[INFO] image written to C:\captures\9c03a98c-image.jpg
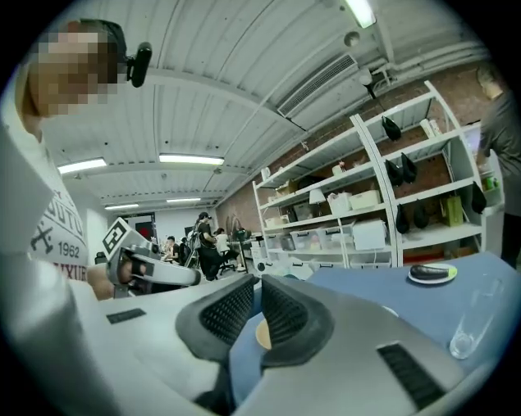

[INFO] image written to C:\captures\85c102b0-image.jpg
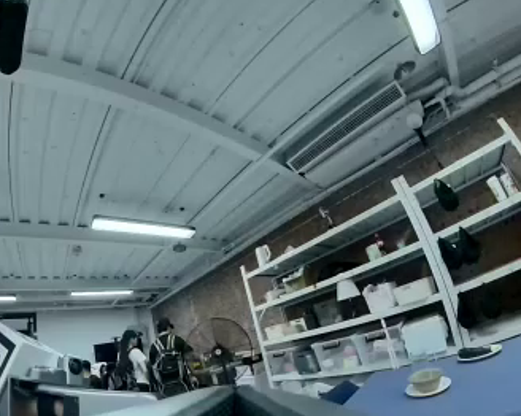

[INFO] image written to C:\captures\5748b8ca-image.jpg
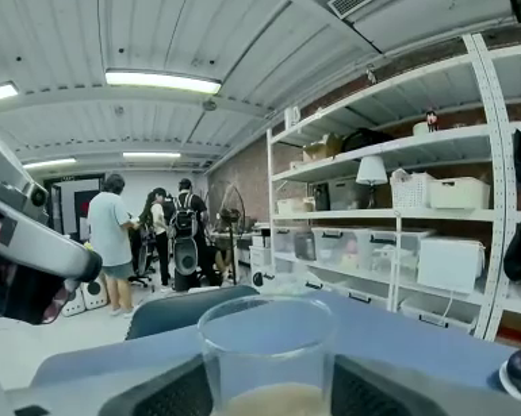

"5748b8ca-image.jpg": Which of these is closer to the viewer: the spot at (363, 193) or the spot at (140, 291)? Going with the spot at (363, 193).
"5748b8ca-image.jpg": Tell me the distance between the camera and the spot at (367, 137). Close to 1.2 metres.
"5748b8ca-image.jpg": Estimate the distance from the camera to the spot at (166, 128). About 3.8 metres.
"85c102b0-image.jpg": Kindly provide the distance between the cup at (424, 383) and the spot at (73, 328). About 6.1 metres apart.
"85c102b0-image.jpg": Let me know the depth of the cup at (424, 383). That's 0.5 metres.
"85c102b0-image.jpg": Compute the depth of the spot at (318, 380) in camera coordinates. The camera is 1.9 metres from the spot at (318, 380).
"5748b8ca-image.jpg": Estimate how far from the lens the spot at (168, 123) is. Looks like 3.6 metres.
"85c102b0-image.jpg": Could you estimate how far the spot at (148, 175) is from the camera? It's 2.3 metres away.
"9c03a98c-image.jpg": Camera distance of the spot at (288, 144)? Roughly 2.3 metres from the viewpoint.
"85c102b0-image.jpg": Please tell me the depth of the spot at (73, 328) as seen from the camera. It's 3.9 metres away.
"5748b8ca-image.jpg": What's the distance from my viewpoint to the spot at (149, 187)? 5.2 metres, roughly.
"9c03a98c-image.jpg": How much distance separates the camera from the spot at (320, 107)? Roughly 1.4 metres from the viewpoint.
